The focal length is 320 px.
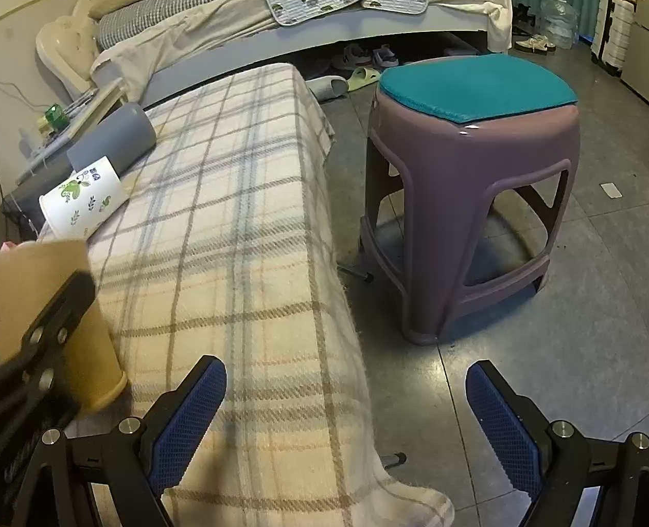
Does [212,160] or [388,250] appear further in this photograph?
[388,250]

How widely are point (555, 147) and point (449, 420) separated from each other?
526 mm

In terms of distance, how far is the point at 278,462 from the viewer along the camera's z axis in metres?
0.12

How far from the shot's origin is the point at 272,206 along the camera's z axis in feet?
0.71

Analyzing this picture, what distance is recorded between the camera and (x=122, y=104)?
1.06 m

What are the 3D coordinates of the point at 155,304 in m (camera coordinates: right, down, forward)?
(-0.115, 0.027, 0.192)

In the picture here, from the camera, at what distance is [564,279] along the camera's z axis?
24.73 inches

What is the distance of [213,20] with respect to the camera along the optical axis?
0.96m

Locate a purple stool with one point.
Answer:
(466, 194)

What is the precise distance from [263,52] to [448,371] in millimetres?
1333

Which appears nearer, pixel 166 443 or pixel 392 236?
pixel 166 443

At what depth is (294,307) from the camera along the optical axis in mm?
168

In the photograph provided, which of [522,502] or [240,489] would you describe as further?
[522,502]

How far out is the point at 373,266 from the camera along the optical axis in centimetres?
77.2

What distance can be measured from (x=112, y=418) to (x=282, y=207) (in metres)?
0.18

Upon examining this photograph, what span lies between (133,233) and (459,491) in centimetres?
66.7

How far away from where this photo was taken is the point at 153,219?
0.24 meters

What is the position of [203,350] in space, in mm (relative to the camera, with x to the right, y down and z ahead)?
(-69, 49, 166)
